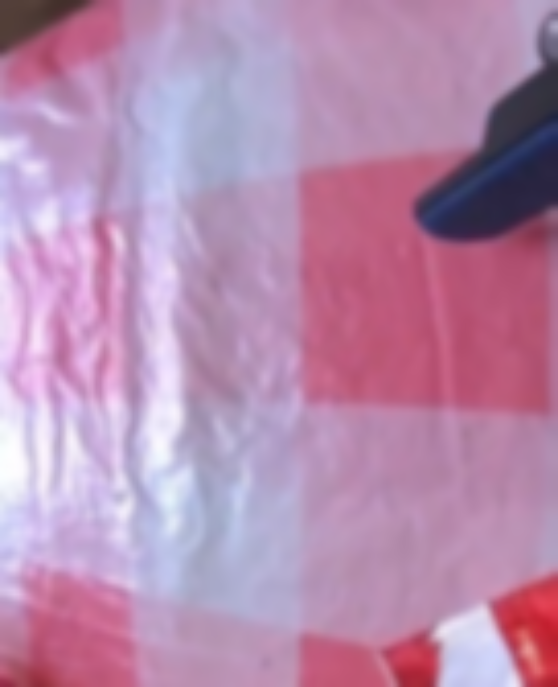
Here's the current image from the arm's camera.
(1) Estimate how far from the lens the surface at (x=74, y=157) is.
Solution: 19.4 centimetres
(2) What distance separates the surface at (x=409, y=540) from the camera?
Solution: 13.3 centimetres
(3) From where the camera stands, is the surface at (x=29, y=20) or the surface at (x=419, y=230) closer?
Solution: the surface at (x=419, y=230)
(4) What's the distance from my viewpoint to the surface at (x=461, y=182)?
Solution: 10.1 centimetres
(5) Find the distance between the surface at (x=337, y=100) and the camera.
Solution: 14.7 centimetres
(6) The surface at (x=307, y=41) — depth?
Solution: 15.1 centimetres
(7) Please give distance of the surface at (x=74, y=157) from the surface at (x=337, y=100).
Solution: 9.0 centimetres
